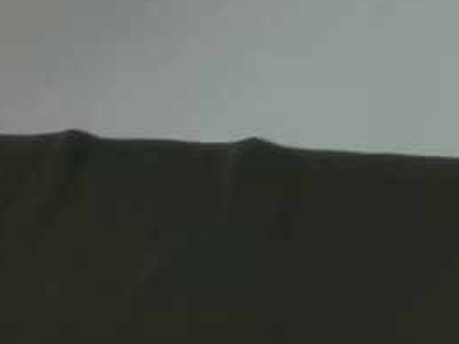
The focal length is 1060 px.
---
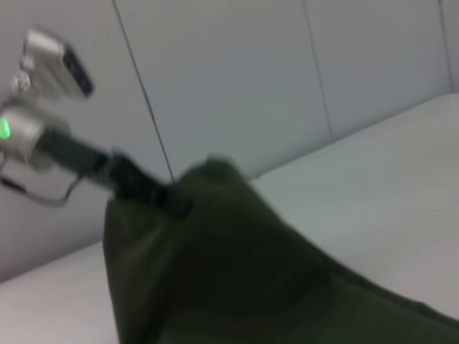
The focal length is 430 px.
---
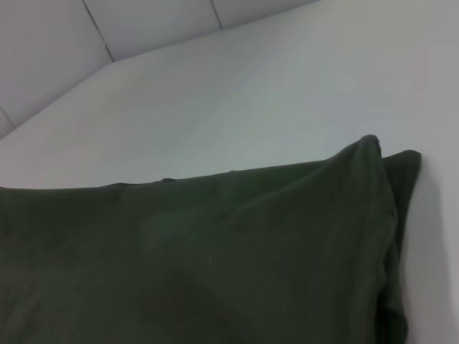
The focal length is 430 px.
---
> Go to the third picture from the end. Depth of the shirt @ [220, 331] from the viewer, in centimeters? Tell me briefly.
The depth of the shirt @ [220, 331] is 36 centimetres.
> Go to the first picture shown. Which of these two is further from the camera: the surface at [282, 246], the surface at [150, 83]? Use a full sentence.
Checking the surface at [282, 246] against the surface at [150, 83], the farther from the camera turns out to be the surface at [150, 83].
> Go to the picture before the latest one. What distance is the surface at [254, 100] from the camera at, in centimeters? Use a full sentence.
The z-distance from the camera to the surface at [254, 100] is 89 centimetres.
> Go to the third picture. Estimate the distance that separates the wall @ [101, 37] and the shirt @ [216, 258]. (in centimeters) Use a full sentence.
The direct distance between the wall @ [101, 37] and the shirt @ [216, 258] works out to 112 centimetres.
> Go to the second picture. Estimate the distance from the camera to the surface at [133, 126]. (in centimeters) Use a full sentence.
The estimated depth of the surface at [133, 126] from the camera is 78 centimetres.
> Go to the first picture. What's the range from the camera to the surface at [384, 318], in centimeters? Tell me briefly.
The depth of the surface at [384, 318] is 35 centimetres.
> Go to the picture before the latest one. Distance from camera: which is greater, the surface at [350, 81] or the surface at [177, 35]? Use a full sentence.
Given the surface at [350, 81] and the surface at [177, 35], the farther one from the lens is the surface at [350, 81].
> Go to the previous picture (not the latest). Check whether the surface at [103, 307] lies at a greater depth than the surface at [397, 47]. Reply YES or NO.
NO.
